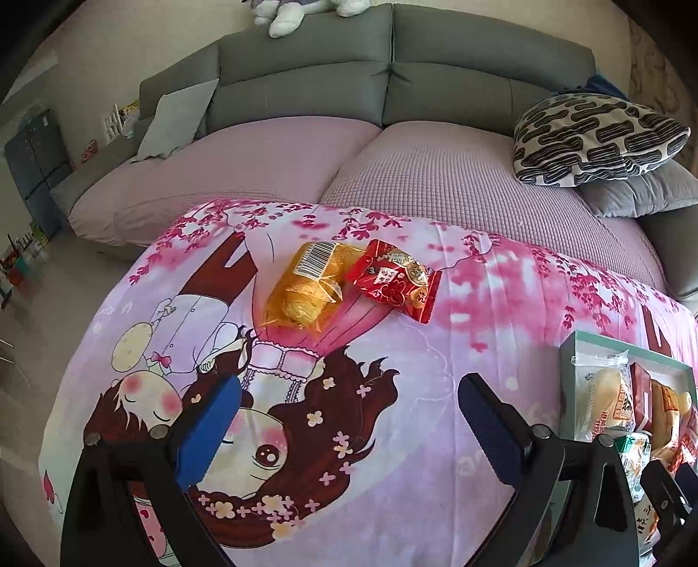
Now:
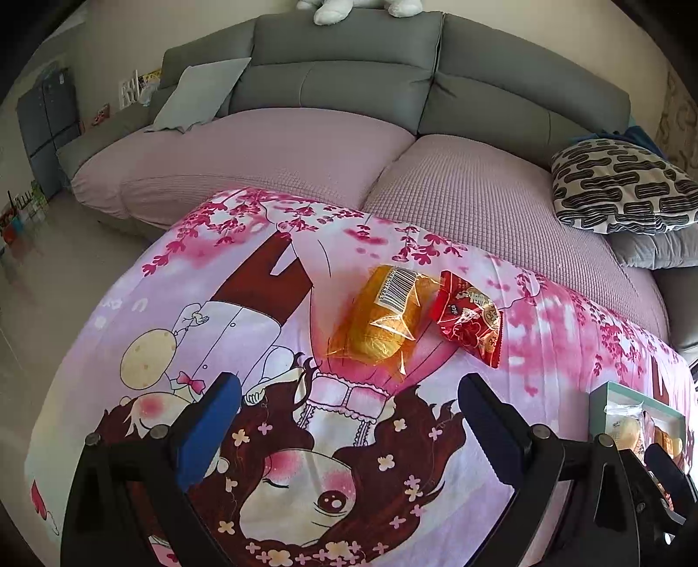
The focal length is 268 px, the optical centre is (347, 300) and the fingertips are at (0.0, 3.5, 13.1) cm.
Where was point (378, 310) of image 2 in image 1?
[296, 278]
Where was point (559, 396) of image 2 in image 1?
[517, 351]
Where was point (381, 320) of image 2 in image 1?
[298, 286]
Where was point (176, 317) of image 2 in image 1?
[153, 312]
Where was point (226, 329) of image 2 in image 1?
[188, 314]
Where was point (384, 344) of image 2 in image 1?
[303, 307]
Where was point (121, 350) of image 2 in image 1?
[113, 345]
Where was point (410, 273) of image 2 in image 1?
[329, 245]
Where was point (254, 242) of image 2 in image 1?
[215, 244]
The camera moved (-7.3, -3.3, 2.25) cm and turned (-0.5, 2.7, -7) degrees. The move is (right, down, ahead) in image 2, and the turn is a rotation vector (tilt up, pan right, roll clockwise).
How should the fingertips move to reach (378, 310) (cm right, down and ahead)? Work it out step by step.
Match in image 1: (296, 278)
Lens distortion: small
Without the rotation = (296, 278) rotated by (0.5, -2.7, 7) degrees = (286, 269)
Parallax in x = 286 − 378 = -92 px
Pixels from centre = 286 − 347 = -61 px
Depth = (focal length × move right − pixels from centre × move ahead) ÷ parallax = (268 × (-7.3) − (-61) × 2.25) ÷ (-92) = (-1956.4 − (-137.25)) ÷ (-92) = -1819.15 ÷ (-92) = 19.8 cm
Right of the camera = (x − centre x) × depth ÷ focal length = (378 − 347) × 19.8 ÷ 268 = 2.3 cm
Down from the camera = (y − centre y) × depth ÷ focal length = (310 − 300) × 19.8 ÷ 268 = 0.7 cm
Offset = (right, down, depth) − fingertips = (2.3, 0.7, 19.8) − (0.0, 3.5, 13.1) = (2.3, -2.8, 6.7) cm
If I closed now, would that point be between the fingertips? no
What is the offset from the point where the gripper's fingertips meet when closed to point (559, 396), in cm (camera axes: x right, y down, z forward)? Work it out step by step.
Match in image 1: (517, 351)
Lens distortion: too large to triangulate
Estimated depth ≈ 19.3 cm
Right of the camera ≈ 21.2 cm
Down from the camera ≈ 9.7 cm
Offset = (right, down, depth) − fingertips = (21.2, 9.7, 19.3) − (0.0, 3.5, 13.1) = (21.2, 6.2, 6.2) cm
If I closed now, would that point be between the fingertips? no
